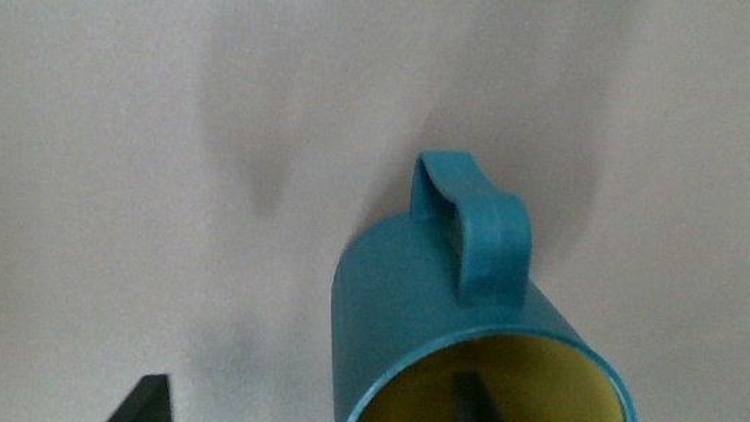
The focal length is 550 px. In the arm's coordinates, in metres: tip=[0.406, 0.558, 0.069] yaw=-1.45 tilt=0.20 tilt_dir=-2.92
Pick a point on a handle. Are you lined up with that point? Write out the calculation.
Handle: pixel (484, 221)
Spot straight below the gripper: (318, 284)
Error right in the picture ≈ 0.046 m
Error up in the picture ≈ 0.054 m
Picture right, in the arm's axes = (cos(yaw), sin(yaw)) = (cos(-1.45), sin(-1.45)) = (0.121, -0.993)
Picture up, in the arm's axes = (-sin(yaw), cos(yaw)) = (0.993, 0.121)
Move = error right · picture right + error up · picture up = 0.046 · (0.121, -0.993) + 0.054 · (0.993, 0.121) = (0.059, -0.039) m
Goal = tip + move = (0.406, 0.558) + (0.059, -0.039) = (0.465, 0.519) m
Length of the move = √(0.059² + (-0.039)²) = 0.071 m
Lined up (within 0.02 m)? 0.071 ≥ 0.02, so no
